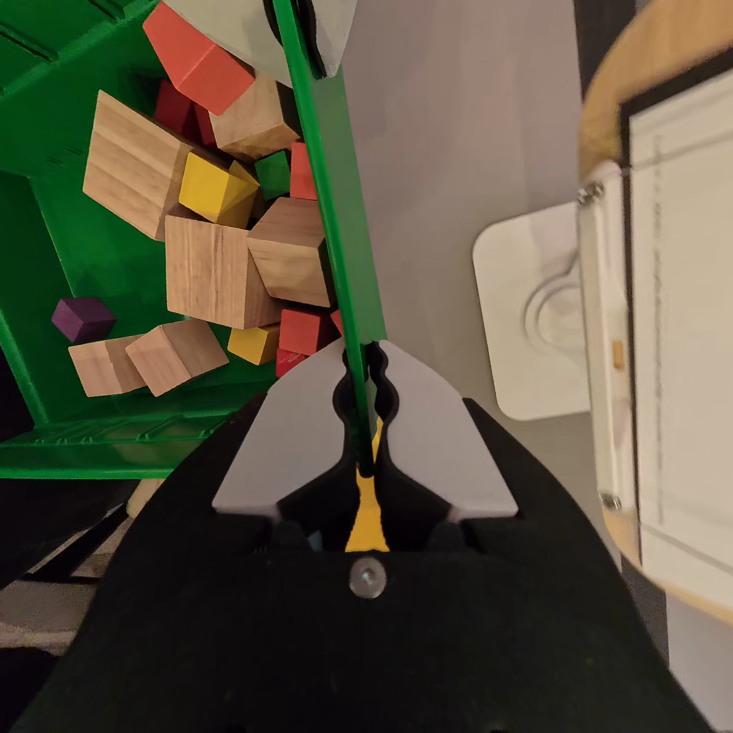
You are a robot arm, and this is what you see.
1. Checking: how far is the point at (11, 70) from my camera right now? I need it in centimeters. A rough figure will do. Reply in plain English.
Measured from the camera, the point at (11, 70) is 15cm away.
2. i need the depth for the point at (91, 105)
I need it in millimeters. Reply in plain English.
From where the picture was taken, the point at (91, 105) is about 175mm away.
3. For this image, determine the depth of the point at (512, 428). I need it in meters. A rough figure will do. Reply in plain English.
The point at (512, 428) has a depth from the camera of 0.38m.
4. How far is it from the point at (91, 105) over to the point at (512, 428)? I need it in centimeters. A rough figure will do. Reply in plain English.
A string stretched from the point at (91, 105) to the point at (512, 428) would measure 45cm.
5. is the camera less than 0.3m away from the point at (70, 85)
yes
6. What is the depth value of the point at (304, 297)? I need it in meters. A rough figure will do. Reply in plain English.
From where the picture was taken, the point at (304, 297) is about 0.17m away.
